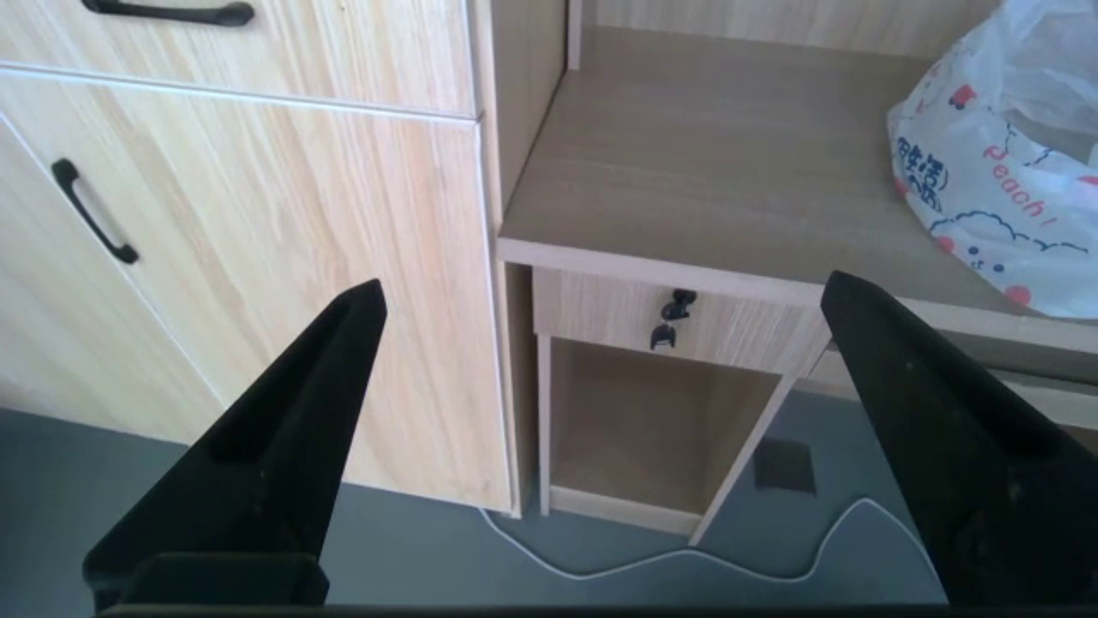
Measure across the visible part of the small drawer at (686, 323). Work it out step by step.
True size: about 29.2 cm
Edge pixels: (535, 300), (823, 345)
Size in pixels = sqrt((823 - 535)^2 + (345 - 300)^2) = 291 px
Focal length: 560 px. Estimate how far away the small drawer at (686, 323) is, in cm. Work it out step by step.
Distance = focal length * true size / size in pixels = 560 * 29.2 / 291 = 56.2 cm
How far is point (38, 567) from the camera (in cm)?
107.2
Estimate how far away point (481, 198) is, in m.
0.484
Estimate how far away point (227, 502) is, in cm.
7.6
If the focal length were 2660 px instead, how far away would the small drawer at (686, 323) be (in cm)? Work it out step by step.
Distance = focal length * true size / size in pixels = 2660 * 29.2 / 291 = 266.9 cm
